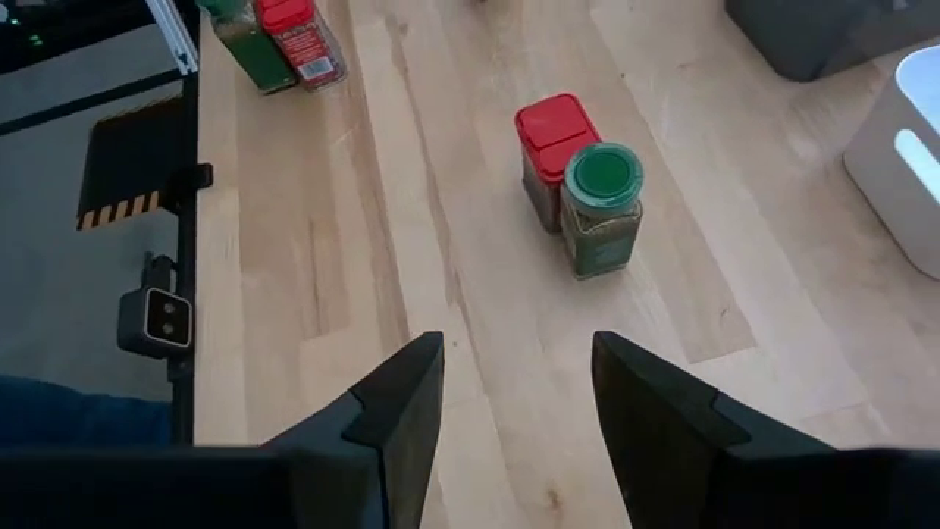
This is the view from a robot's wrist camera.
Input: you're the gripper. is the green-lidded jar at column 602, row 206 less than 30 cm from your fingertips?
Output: Yes.
